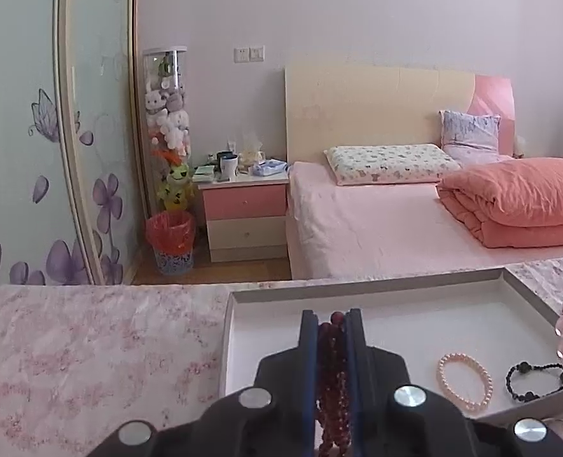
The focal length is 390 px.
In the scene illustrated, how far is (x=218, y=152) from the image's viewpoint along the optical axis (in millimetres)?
2268

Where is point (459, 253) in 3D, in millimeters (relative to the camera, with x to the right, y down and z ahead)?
(580, 85, 1185)

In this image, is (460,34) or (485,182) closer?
(485,182)

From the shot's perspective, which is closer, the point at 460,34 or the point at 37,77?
the point at 37,77

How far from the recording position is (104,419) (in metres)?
0.281

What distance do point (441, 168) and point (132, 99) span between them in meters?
1.742

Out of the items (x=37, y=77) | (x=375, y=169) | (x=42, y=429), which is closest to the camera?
(x=42, y=429)

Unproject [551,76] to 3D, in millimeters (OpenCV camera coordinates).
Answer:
(1887, -1104, 2146)

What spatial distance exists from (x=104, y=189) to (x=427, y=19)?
205.0 centimetres

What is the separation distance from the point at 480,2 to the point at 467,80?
56.7 cm

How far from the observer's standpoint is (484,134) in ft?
6.809

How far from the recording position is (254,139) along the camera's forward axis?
2234 mm

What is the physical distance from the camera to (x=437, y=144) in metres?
2.217

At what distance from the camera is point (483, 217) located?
1254mm

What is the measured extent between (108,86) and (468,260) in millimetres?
1769

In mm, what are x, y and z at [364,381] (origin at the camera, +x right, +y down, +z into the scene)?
(18, 35, 83)

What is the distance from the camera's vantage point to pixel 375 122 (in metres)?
2.173

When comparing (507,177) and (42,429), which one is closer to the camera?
(42,429)

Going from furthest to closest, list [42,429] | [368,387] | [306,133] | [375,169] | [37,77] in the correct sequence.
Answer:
[306,133]
[375,169]
[37,77]
[42,429]
[368,387]

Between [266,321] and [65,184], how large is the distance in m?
1.302

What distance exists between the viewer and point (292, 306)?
1.352 feet

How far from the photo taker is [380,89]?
2.117 meters

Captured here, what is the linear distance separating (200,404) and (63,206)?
4.375 ft
